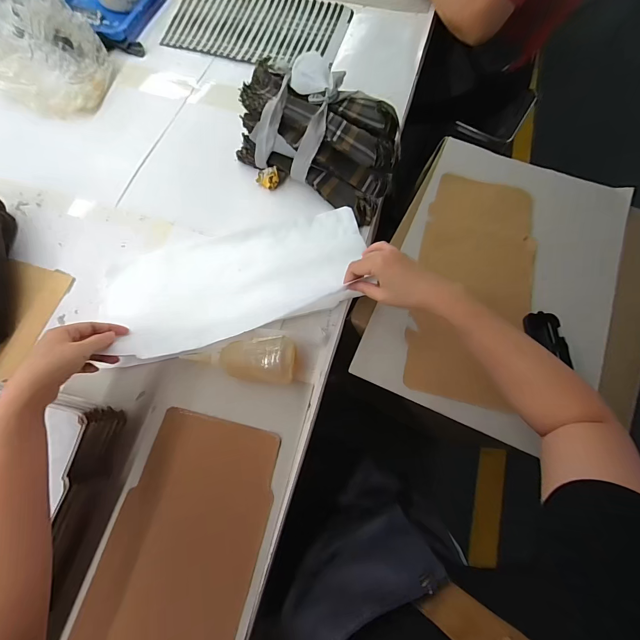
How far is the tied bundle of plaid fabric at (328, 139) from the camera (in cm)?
56.9
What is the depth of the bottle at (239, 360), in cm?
46.3
